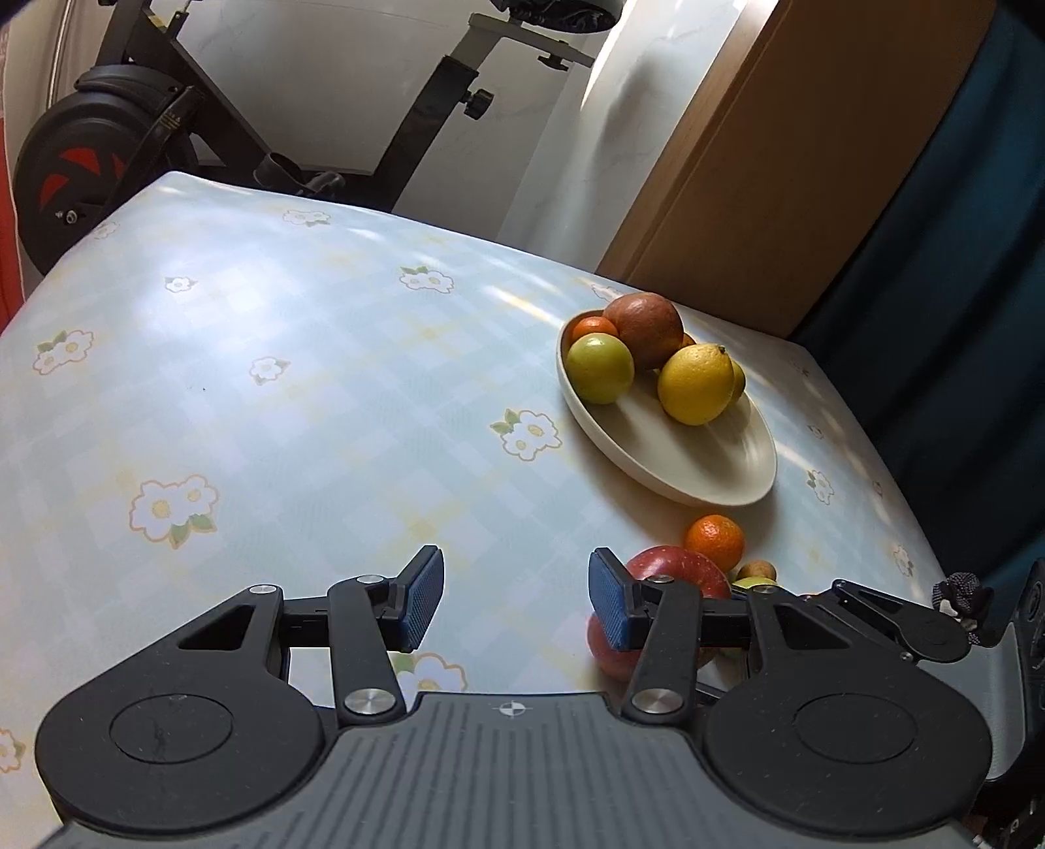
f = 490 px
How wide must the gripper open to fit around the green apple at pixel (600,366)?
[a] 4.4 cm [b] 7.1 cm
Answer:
a
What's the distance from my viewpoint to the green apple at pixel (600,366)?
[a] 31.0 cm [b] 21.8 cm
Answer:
a
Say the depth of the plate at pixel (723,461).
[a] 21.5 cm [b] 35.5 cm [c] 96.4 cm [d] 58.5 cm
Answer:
b
